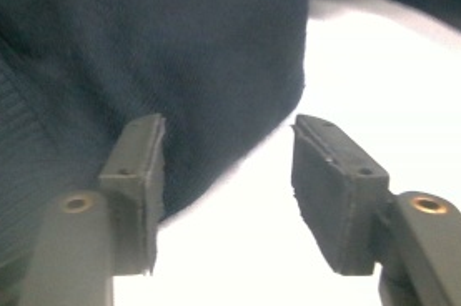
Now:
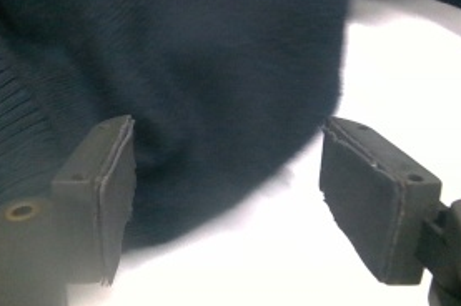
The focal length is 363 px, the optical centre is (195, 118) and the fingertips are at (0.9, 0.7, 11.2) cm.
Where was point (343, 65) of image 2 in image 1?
[304, 57]
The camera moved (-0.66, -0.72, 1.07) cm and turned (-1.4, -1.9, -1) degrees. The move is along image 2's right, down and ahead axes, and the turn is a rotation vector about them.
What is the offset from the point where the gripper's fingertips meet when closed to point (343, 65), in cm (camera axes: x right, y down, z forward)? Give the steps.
Match in image 1: (304, 57)
Lens distortion: small
With the camera's turn undone = (304, 57) rotated by (1.4, 1.9, 1) degrees = (319, 49)
Parallax in x = 319 - 343 = -24 px
Pixels from centre = 319 - 195 = 124 px
Depth = (focal length * move right - pixels from centre * move ahead) / parallax = (363 * (-0.66) - 124 * 1.07) / (-24) = (-239.58 - 132.68) / (-24) = -372.26 / (-24) = 15.5 cm
Right of the camera = (x - centre x) * depth / focal length = (343 - 195) * 15.5 / 363 = 6.3 cm
Down from the camera = (y - centre y) * depth / focal length = (65 - 118) * 15.5 / 363 = -2.3 cm
Offset = (right, down, depth) - fingertips = (6.3, -2.3, 15.5) - (0.9, 0.7, 11.2) = (5.4, -3.0, 4.3) cm
Between the fingers? no
